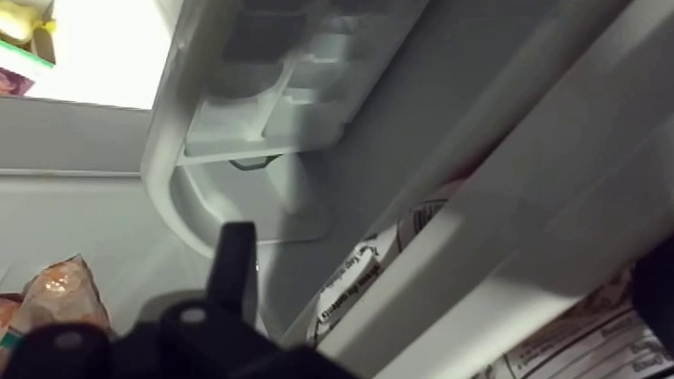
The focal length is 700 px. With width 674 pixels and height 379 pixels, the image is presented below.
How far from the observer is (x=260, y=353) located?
0.102m

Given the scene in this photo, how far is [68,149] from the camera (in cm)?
51.0

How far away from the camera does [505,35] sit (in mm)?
389

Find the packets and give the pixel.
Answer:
(595,359)

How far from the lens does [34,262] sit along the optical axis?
1.838 ft

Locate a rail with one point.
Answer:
(541, 223)

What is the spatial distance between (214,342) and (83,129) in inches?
18.32

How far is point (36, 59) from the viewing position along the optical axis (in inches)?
33.69

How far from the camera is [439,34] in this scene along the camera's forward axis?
42.6 centimetres

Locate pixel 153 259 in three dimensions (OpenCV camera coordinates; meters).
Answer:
(-0.171, 0.065, 0.648)

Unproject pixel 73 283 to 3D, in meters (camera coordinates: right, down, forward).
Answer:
(-0.225, 0.080, 0.592)

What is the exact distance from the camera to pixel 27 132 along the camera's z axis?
1.632 feet

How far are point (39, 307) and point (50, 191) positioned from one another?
0.142 m

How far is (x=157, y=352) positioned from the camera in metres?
0.112
